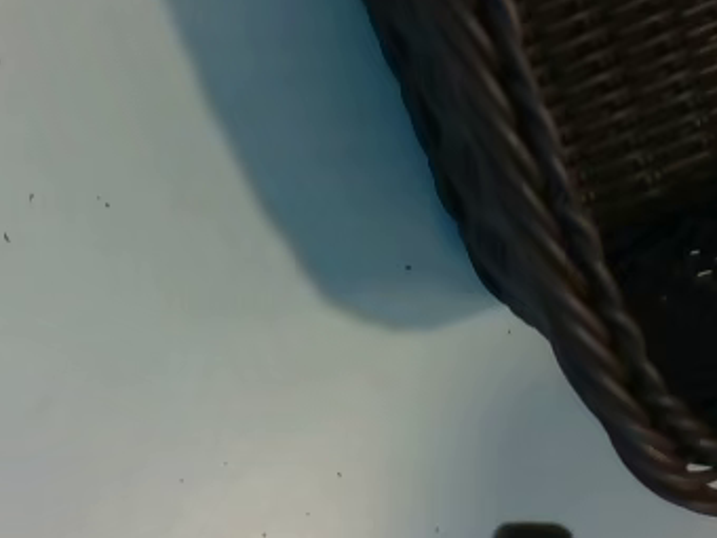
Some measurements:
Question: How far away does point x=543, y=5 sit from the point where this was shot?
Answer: 0.277 m

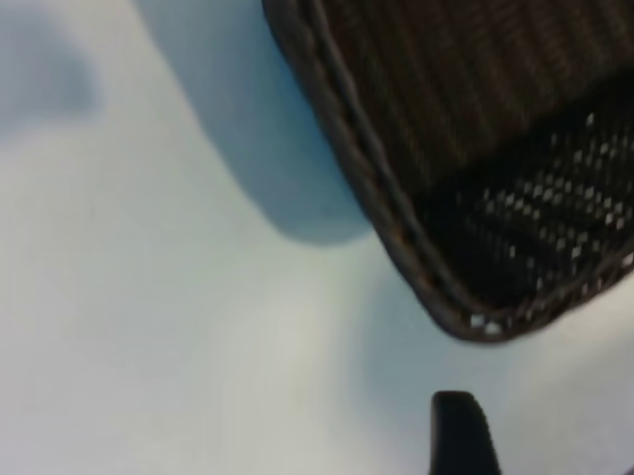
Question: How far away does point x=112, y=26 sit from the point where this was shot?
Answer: 0.223 m

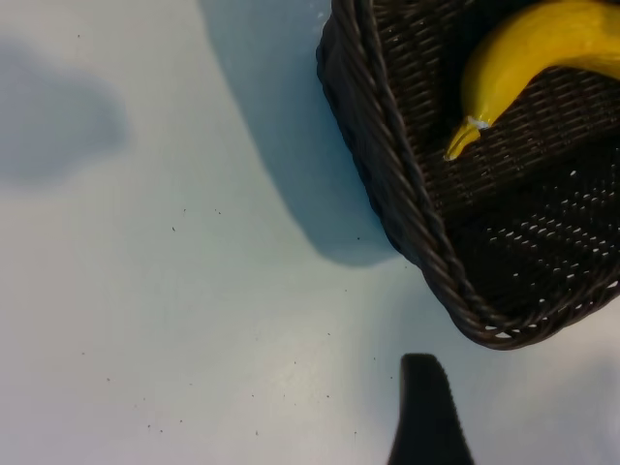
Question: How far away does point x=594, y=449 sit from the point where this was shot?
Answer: 0.355 m

